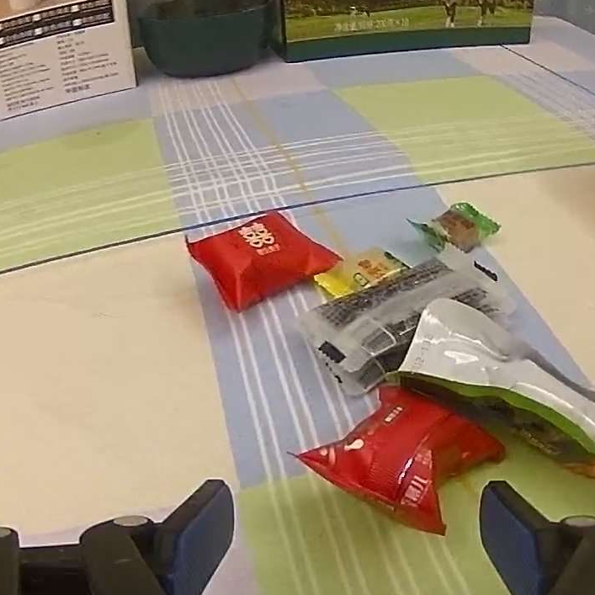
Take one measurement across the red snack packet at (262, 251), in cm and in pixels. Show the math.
Real size ≈ 3.6 cm
Edge pixels: (248, 221), (281, 290)
Size in the image = sqrt((281 - 248)^2 + (290 - 221)^2) = 76 px
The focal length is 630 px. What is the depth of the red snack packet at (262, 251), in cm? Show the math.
Distance = focal length * real size / size in the image = 630 * 3.6 / 76 = 29.8 cm
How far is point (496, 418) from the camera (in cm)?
22.5
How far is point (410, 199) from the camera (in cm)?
35.8
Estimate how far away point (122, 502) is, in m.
0.209
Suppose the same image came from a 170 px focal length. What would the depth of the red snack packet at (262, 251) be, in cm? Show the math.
Distance = focal length * real size / size in the image = 170 * 3.6 / 76 = 8.1 cm
